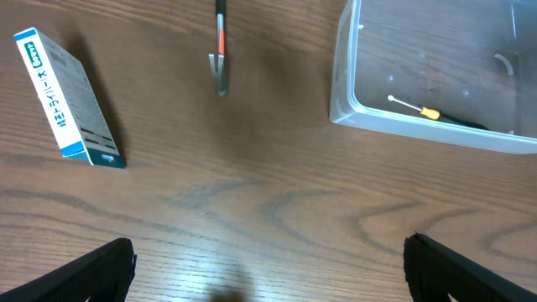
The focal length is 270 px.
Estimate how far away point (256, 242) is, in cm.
33.0
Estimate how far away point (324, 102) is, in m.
0.37
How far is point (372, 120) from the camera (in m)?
0.30
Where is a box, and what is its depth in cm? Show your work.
Position in the image: (86, 143)
Edge pixels: (39, 32), (95, 165)
Size in the image = √((95 − 39)² + (165 − 32)²) = 144 px
Physical size ≈ 14.7 cm
Distance = focal length × physical size / size in the image = 270 × 14.7 / 144 = 27.6 cm
